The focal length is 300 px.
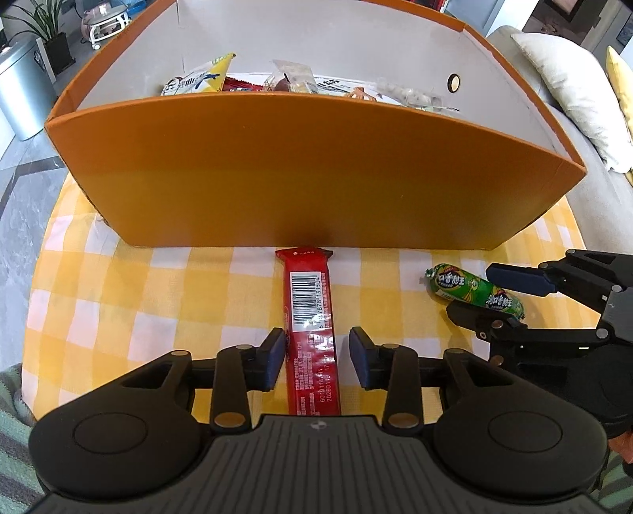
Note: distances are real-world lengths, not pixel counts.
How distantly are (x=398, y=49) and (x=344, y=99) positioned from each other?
232 mm

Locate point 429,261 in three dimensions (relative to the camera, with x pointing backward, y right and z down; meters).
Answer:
(-0.203, 0.080, -0.002)

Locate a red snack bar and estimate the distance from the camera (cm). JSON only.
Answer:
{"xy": [311, 316], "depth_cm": 15.8}

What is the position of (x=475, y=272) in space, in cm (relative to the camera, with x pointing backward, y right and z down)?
(-20.7, 12.3, 0.6)

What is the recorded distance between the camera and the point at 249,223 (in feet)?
0.52

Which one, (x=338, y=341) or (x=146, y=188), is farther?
(x=338, y=341)

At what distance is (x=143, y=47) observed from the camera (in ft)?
0.45

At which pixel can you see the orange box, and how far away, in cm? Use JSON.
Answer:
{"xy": [301, 174], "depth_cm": 12.5}

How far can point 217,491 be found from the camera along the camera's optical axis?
0.04 metres

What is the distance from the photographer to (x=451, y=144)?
11.0 centimetres

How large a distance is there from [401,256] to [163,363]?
0.16m

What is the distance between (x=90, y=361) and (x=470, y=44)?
412 mm

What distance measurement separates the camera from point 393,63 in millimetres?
253

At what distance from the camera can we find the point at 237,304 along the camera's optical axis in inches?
6.71

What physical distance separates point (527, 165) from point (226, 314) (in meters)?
0.19

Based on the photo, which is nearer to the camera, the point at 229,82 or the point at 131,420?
the point at 131,420

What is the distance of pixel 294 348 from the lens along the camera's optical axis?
0.15 metres

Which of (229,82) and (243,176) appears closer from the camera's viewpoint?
(243,176)

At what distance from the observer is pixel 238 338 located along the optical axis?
16.3 centimetres
